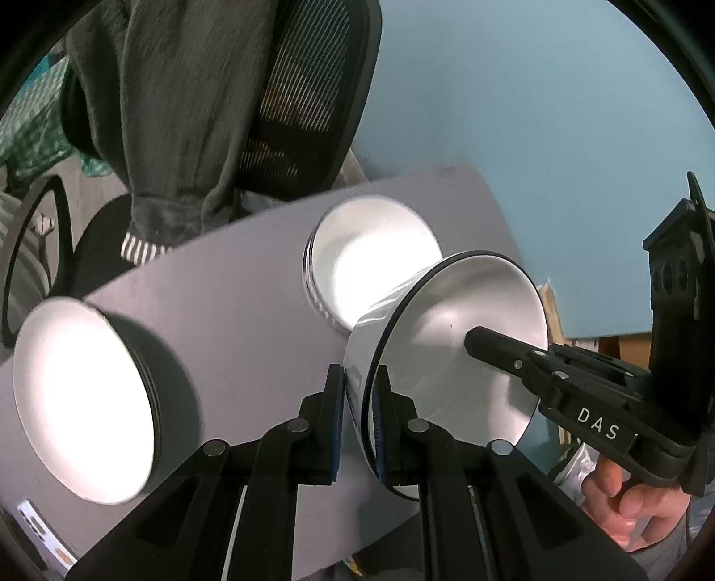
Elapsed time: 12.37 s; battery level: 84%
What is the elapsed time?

12.37 s

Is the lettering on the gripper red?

No, it's white.

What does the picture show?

A black gripper holding a white, dark-rimmed vessel above a grey table with other white dishes.

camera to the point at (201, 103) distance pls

Looks like 215 millimeters.

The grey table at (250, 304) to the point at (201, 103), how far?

It's about 246 millimeters.

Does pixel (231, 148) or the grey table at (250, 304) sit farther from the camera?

Pixel (231, 148).

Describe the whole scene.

A black gripper marked DAS holds a white, dark-rimmed cup or bowl over a grey table. Other white round dishes sit on the table, and a black mesh-backed chair with a grey garment over it stands beside it. A light blue surface fills the upper right, and a hand is visible at the lower right.

